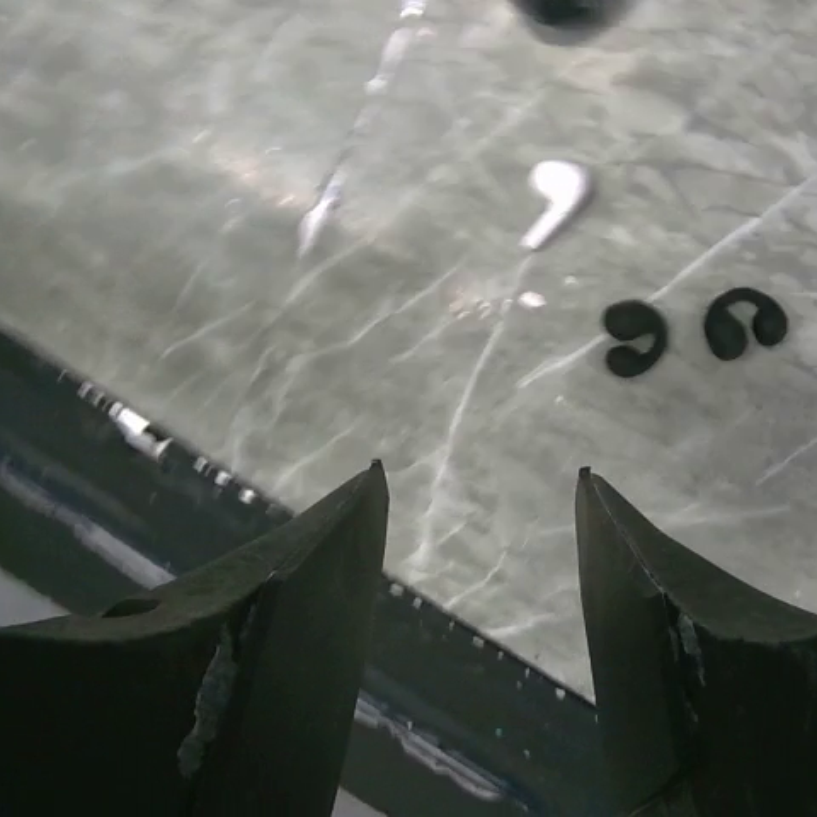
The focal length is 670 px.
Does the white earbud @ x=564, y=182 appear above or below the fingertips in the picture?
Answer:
Above.
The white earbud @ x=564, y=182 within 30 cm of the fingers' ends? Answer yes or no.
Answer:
Yes.
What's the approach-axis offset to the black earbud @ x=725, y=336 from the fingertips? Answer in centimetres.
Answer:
8 cm.
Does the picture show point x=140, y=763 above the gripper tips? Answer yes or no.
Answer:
No.
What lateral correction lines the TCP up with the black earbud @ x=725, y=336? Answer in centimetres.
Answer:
8 cm to the right.
